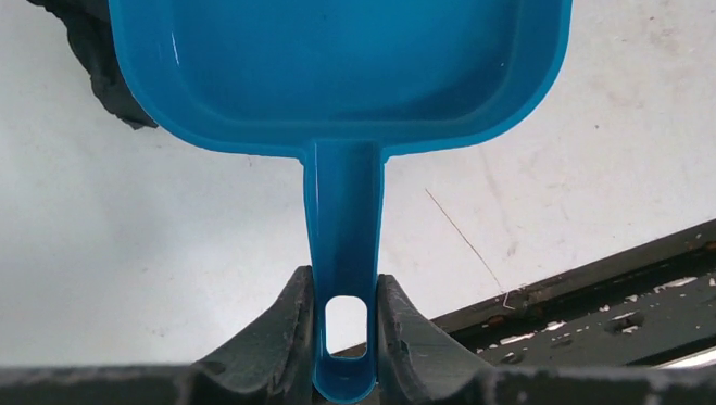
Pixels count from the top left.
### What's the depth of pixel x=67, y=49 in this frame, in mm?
Looks like 244 mm.

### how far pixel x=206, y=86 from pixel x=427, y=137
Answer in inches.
I get 2.5 in.

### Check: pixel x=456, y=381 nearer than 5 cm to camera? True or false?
False

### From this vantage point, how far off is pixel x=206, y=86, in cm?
Estimated at 13.4 cm.

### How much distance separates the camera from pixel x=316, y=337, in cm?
Roughly 13.1 cm.

